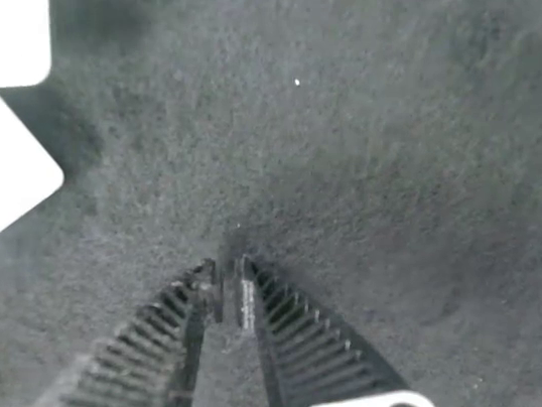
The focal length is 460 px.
### distance the surface at column 369, row 22 and the table seen at column 395, row 127
2.5 cm

### distance from camera to the surface at column 369, row 22?
A) 22.2 cm B) 10.6 cm C) 15.3 cm
B

### Compute the depth of the table seen at column 395, row 127 in camera coordinates.
A) 11.4 cm B) 6.6 cm C) 19.8 cm D) 3.8 cm
A

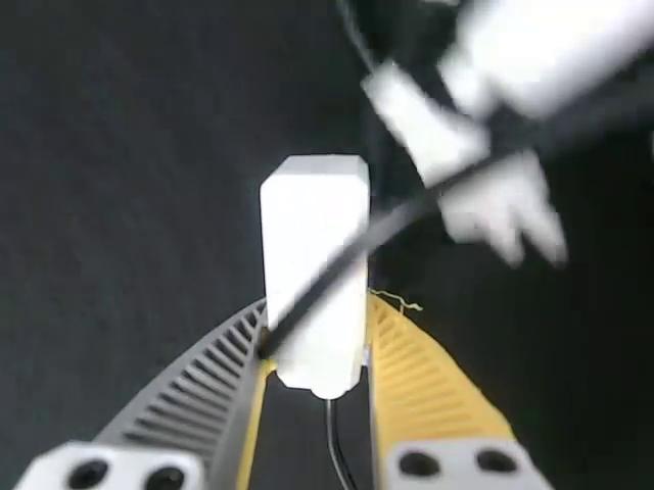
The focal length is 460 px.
### distance the surface at column 501, row 233 and the surface at column 216, row 29
A) 4.4 cm B) 17.6 cm C) 8.8 cm
C

### distance from camera to the surface at column 501, row 233?
A) 6.8 cm B) 23.2 cm C) 12.6 cm
C

### Compute the depth of the surface at column 217, row 74 in camera coordinates.
A) 10.7 cm B) 6.1 cm
A

